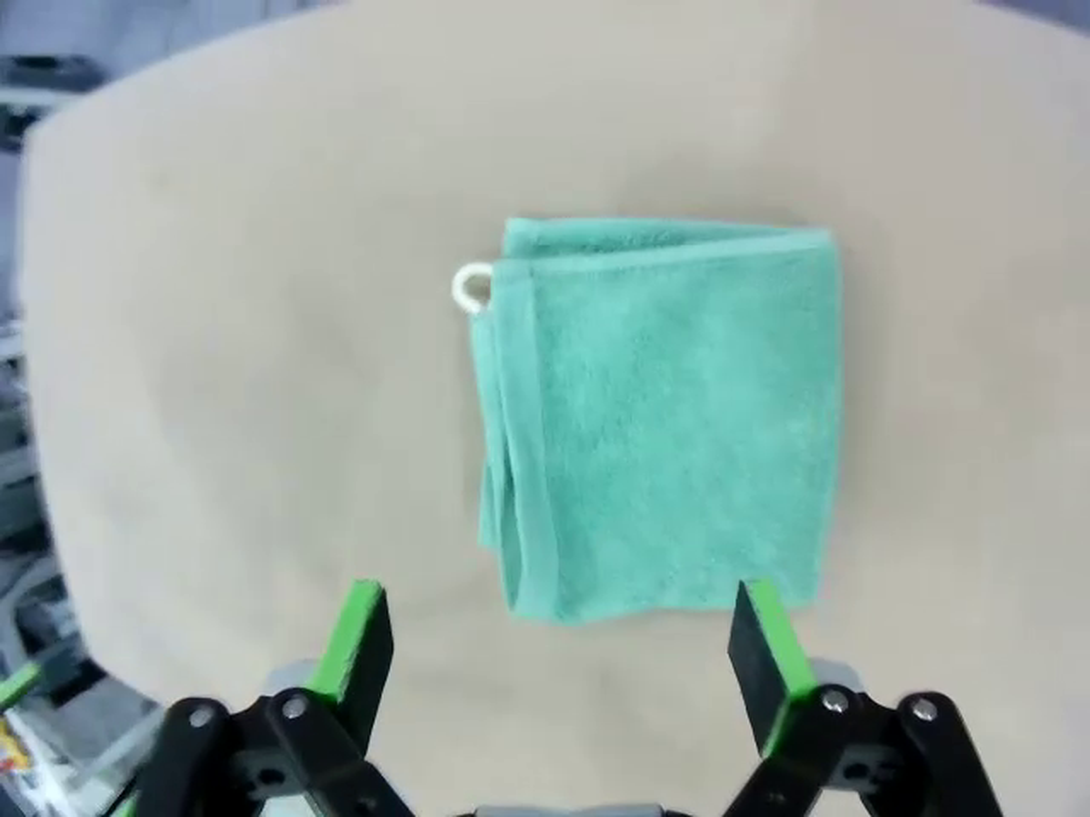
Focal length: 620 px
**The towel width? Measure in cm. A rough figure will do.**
~18 cm.

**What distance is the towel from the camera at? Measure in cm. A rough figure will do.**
~30 cm.

